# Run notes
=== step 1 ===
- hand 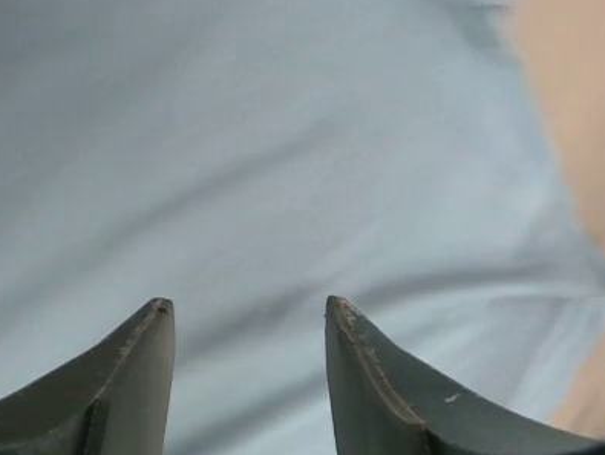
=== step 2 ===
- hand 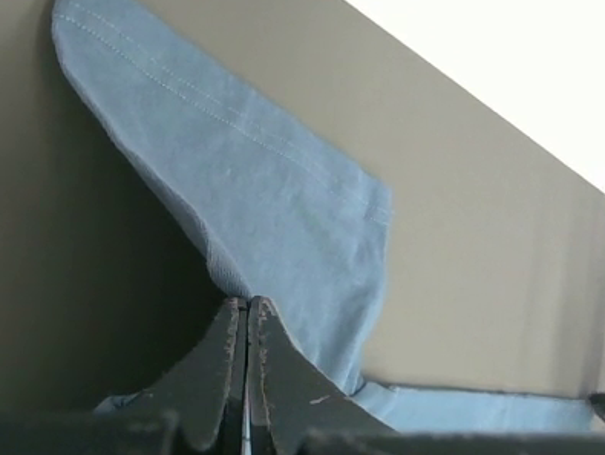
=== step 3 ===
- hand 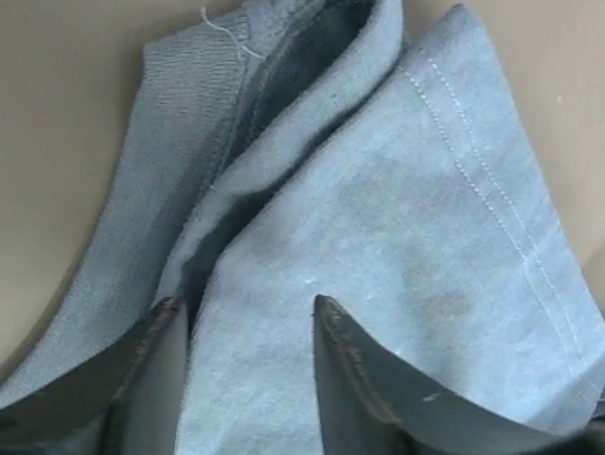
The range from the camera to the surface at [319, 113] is 14.4 centimetres.
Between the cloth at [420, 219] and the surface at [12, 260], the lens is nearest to the surface at [12, 260].
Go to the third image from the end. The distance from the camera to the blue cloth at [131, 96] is 22.9 centimetres.
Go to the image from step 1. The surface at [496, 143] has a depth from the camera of 39.2 centimetres.
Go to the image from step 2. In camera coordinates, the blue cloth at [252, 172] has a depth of 26.0 centimetres.
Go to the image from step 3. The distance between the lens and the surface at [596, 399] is 28.1 centimetres.
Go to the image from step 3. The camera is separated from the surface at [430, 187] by 17.2 centimetres.
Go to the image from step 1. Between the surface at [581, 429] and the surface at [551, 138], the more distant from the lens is the surface at [581, 429].
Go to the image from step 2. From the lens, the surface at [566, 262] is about 53.9 centimetres away.
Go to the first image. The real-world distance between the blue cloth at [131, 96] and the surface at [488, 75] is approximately 22.7 centimetres.
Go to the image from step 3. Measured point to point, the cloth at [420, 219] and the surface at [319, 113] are 5.0 centimetres apart.
